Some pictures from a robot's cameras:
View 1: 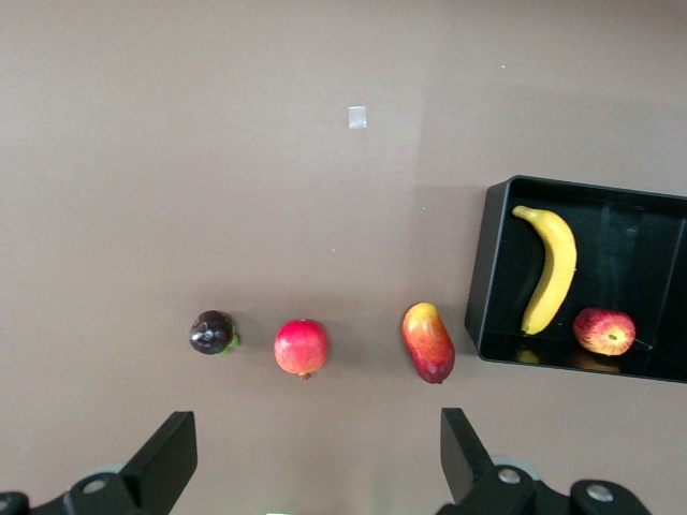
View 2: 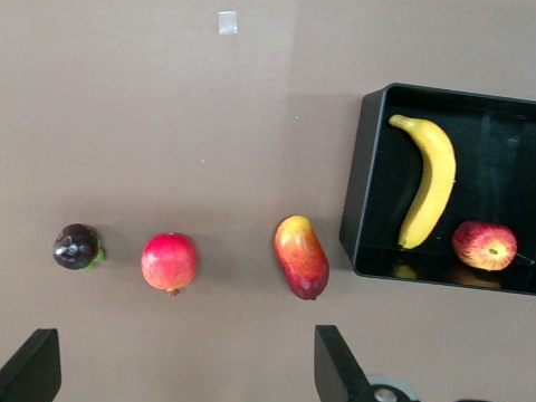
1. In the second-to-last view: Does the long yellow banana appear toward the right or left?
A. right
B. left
A
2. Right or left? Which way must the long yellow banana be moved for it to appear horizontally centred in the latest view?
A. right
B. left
B
